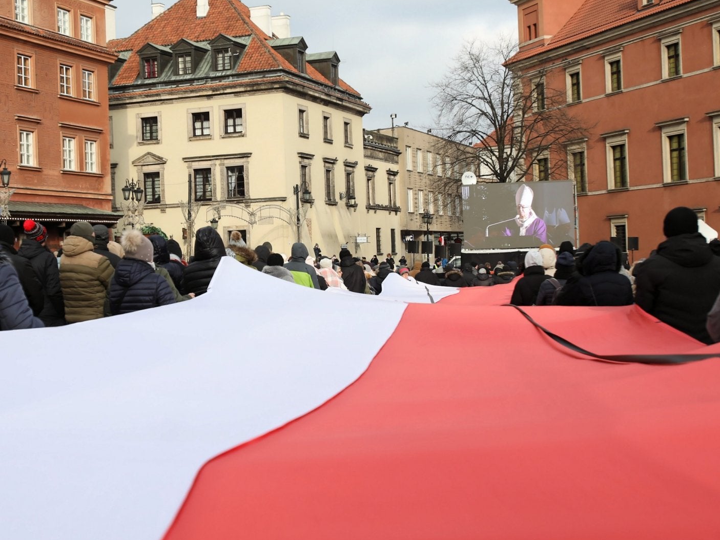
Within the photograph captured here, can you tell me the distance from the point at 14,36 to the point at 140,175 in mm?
20038

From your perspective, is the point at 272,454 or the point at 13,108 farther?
the point at 13,108

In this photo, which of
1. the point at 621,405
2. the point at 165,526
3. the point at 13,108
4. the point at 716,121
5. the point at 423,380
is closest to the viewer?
the point at 165,526

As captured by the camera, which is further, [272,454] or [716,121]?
[716,121]

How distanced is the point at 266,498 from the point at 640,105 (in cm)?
5311

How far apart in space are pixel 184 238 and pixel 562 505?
56.0 metres

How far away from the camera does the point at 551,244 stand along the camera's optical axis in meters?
33.3

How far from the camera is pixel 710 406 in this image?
2959 millimetres

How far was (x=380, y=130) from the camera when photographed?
253 feet

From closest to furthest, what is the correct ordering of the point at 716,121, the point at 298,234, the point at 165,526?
the point at 165,526 < the point at 716,121 < the point at 298,234

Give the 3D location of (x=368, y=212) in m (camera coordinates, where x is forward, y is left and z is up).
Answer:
(68.28, -0.58, 4.16)

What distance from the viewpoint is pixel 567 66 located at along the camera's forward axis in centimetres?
5810

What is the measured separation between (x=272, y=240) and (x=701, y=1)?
26813 millimetres

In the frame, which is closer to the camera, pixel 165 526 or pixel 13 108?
pixel 165 526

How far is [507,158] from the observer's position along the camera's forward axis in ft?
179

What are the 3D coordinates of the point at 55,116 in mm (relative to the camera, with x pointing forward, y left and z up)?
(41254, 13765, 6932)

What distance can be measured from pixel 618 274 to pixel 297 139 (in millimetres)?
50798

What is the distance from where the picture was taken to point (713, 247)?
1329 cm

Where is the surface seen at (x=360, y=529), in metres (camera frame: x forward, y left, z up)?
(2.29, 0.00, -0.62)

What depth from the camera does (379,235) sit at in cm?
7015

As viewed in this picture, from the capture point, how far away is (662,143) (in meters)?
51.2

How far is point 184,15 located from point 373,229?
20.3 meters

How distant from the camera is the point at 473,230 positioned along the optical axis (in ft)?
106
